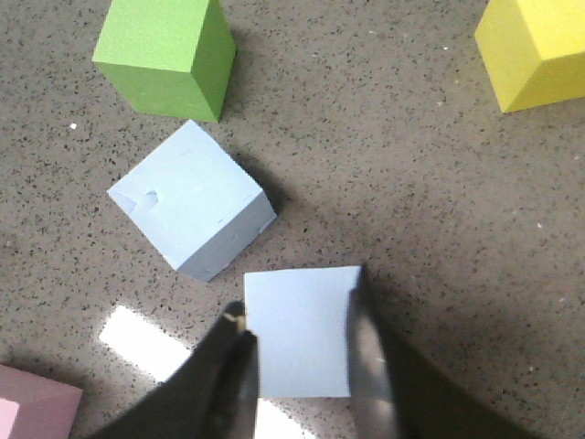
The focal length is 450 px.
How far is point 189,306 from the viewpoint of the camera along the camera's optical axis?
279mm

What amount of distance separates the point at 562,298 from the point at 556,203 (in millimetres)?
58

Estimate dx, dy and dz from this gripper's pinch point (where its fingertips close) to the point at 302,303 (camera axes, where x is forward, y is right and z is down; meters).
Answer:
(0.096, 0.003, 0.013)

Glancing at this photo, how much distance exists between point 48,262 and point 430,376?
281 millimetres

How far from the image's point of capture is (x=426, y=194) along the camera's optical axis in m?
0.286

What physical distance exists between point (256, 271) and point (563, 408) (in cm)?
18.7

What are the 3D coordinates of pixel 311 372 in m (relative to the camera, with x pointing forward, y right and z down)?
(0.204, 0.010, 0.074)

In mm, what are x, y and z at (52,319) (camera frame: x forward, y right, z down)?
(282, -147, 69)

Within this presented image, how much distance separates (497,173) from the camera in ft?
0.939

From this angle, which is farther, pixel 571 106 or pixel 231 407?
pixel 571 106

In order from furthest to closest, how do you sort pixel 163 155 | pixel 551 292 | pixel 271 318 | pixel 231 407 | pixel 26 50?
1. pixel 26 50
2. pixel 551 292
3. pixel 163 155
4. pixel 271 318
5. pixel 231 407

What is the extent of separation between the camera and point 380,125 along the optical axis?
301 millimetres

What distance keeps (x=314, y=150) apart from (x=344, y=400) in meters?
0.154

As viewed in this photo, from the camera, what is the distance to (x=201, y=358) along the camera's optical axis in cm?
8.5

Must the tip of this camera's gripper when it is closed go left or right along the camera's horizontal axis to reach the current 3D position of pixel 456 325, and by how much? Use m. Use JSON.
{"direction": "right", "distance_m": 0.094}

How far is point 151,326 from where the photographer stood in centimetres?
27.7

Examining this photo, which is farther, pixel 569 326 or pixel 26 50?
pixel 26 50

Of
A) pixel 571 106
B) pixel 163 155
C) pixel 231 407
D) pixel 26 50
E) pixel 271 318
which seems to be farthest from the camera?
pixel 26 50

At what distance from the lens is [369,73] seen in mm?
313

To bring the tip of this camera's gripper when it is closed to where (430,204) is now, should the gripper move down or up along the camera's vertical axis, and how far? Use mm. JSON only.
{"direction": "up", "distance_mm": 35}

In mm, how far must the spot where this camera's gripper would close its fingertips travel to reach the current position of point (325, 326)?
97

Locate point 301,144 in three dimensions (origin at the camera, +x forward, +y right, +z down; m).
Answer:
(0.302, 0.008, -0.043)

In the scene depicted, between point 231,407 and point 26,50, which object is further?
point 26,50

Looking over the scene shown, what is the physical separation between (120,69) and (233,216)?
0.115m

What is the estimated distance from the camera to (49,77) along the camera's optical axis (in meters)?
0.332

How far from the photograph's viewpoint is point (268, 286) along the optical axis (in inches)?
8.52

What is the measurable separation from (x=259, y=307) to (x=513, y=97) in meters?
0.202
